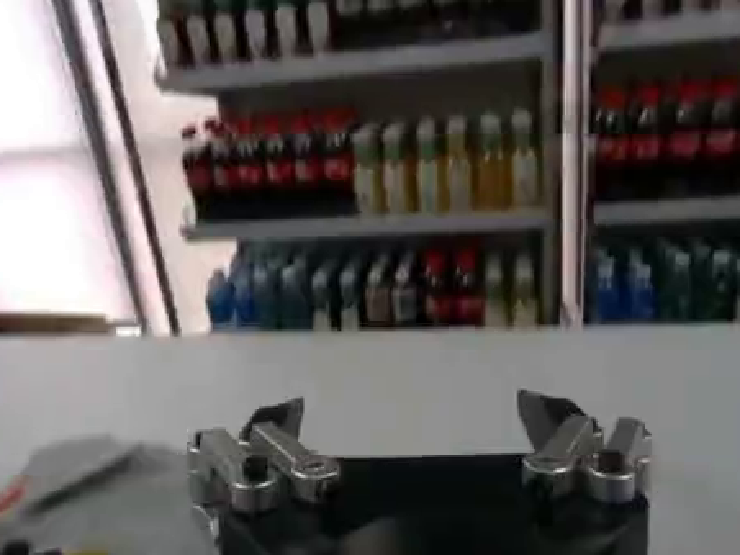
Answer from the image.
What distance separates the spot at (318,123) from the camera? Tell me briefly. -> The range from the camera to the spot at (318,123) is 120.9 cm.
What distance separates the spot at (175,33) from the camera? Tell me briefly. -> The range from the camera to the spot at (175,33) is 124.3 cm.
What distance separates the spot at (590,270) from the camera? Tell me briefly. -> The range from the camera to the spot at (590,270) is 112.0 cm.
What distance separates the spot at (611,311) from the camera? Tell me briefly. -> The range from the camera to the spot at (611,311) is 113.8 cm.
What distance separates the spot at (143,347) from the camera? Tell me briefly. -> The range from the camera to the spot at (143,347) is 47.6 cm.
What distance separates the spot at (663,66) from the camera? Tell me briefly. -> The range from the camera to the spot at (663,66) is 107.6 cm.
